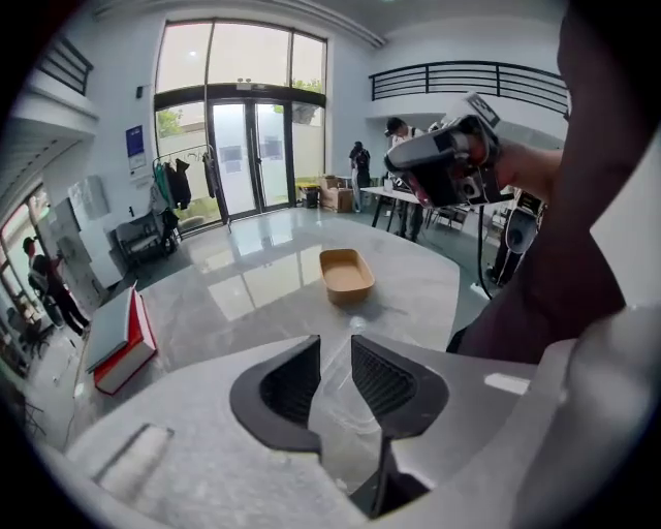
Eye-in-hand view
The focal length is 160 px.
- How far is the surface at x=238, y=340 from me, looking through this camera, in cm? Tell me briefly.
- From the viewpoint of this photo, the surface at x=238, y=340 is 25.2 centimeters away.
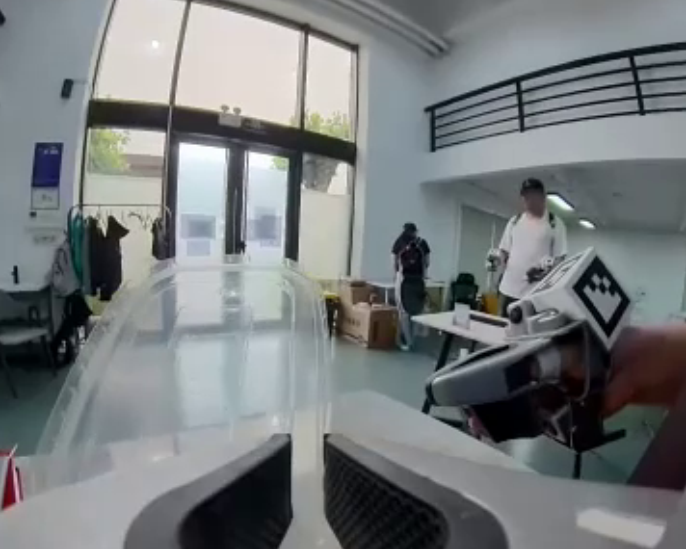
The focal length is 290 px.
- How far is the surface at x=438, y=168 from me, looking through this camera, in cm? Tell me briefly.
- From the viewpoint of this photo, the surface at x=438, y=168 is 463.0 centimeters away.
